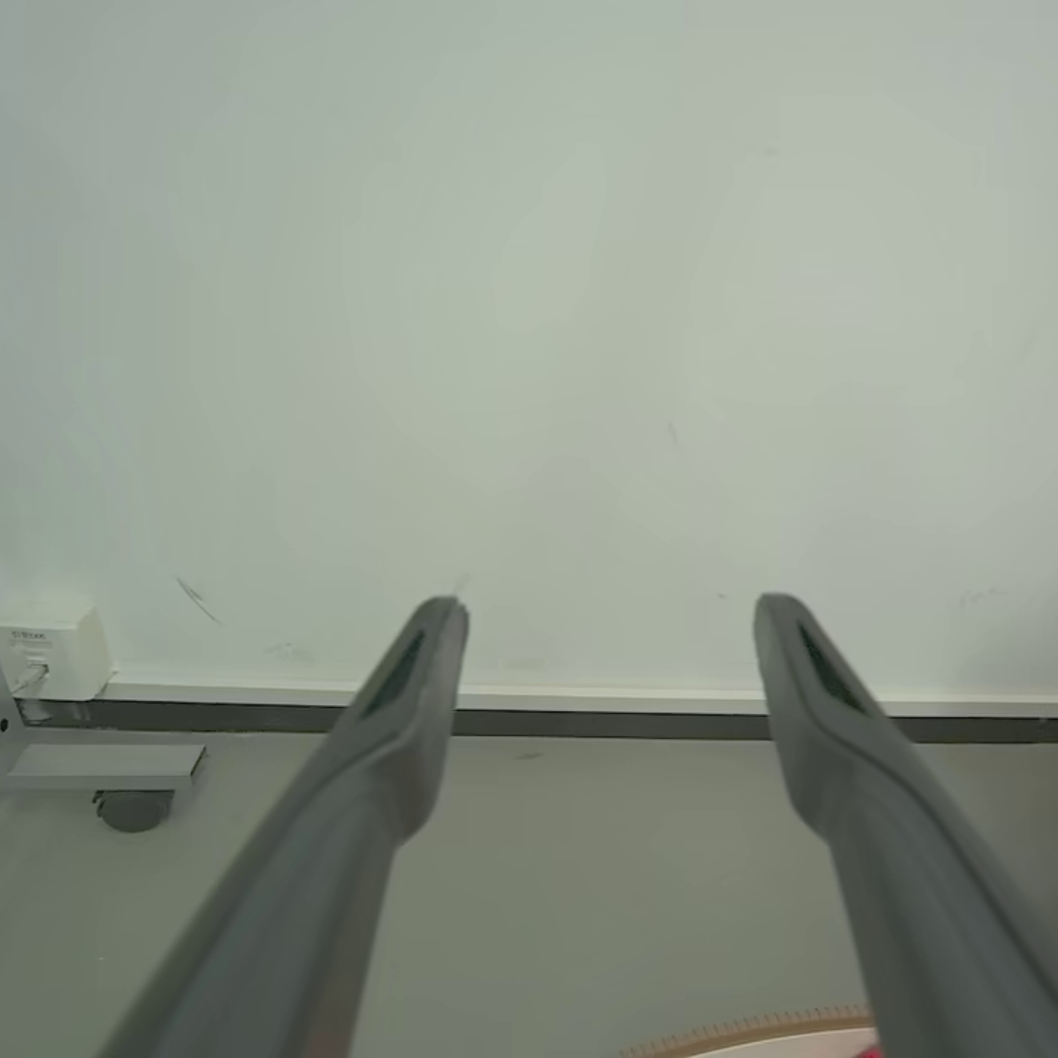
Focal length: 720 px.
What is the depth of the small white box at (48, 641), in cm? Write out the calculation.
Real size ~ 10.3 cm
Edge pixels: (35, 600), (68, 699)
Size in the image = sqrt((68 - 35)**2 + (699 - 600)**2) = 104 px
Depth = focal length * real size / size in the image = 720 * 10.3 / 104 = 71.3 cm
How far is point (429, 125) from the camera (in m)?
0.539
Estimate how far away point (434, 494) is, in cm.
68.0
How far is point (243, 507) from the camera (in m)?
0.674
